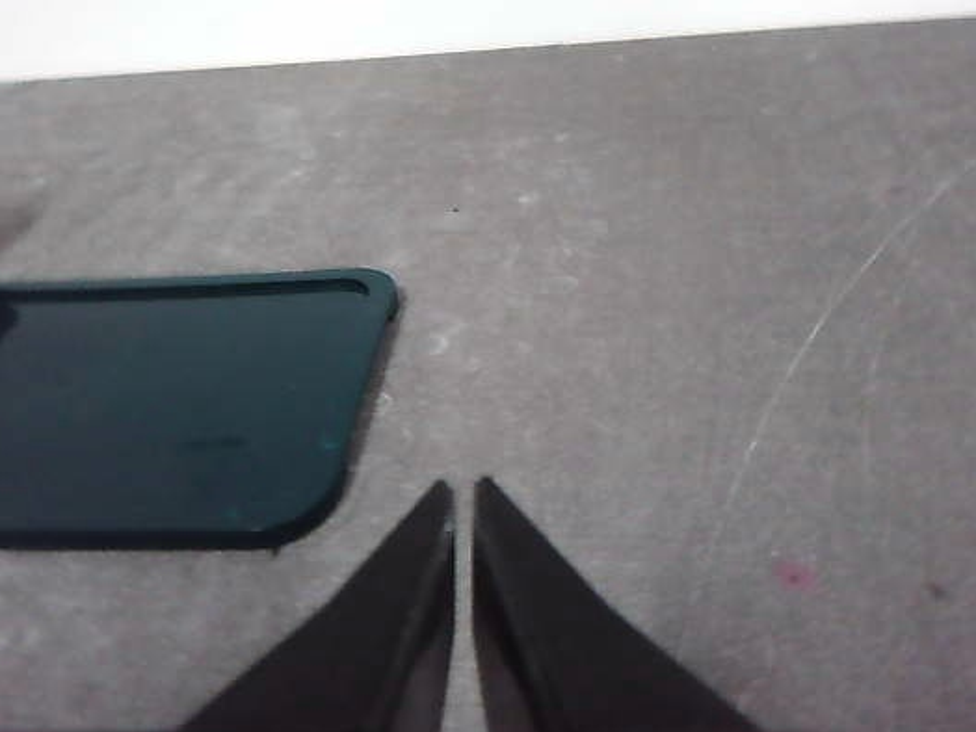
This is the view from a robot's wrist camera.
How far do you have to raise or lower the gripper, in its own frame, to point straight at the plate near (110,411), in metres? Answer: 0.091 down
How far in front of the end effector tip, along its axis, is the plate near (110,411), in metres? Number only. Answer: 0.198
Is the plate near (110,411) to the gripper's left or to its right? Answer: left
